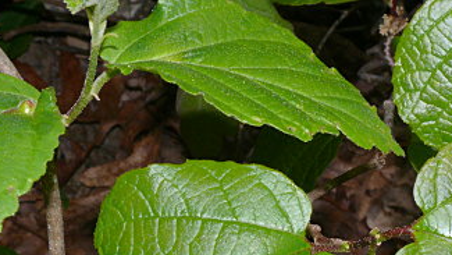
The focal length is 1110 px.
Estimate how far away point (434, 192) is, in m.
0.300
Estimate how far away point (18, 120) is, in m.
0.262
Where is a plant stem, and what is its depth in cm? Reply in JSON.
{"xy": [356, 243], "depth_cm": 30.1}
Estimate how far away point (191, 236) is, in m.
0.299
